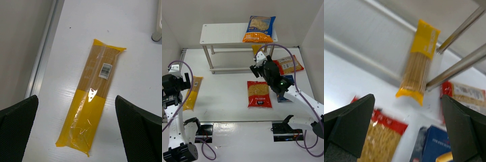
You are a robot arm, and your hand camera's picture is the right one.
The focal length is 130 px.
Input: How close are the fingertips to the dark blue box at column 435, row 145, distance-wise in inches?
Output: 10.4 inches
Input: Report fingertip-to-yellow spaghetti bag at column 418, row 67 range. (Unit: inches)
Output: 9.4 inches
